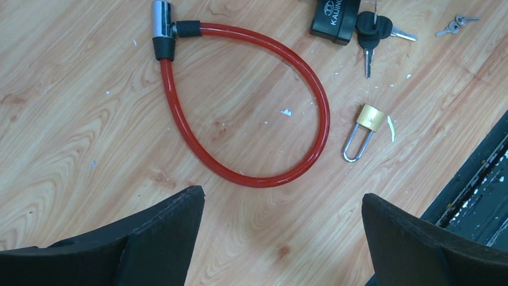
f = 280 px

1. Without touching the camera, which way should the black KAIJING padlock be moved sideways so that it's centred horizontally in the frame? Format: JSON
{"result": "left"}
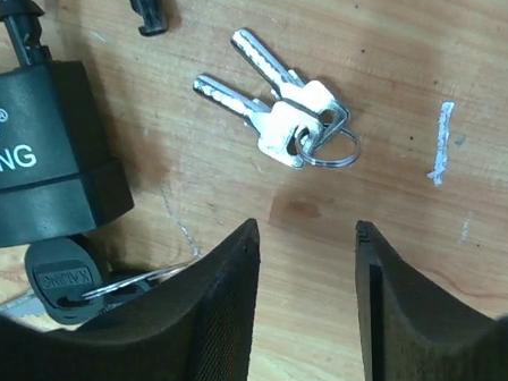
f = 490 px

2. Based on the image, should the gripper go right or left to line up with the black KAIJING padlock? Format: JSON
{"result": "left"}
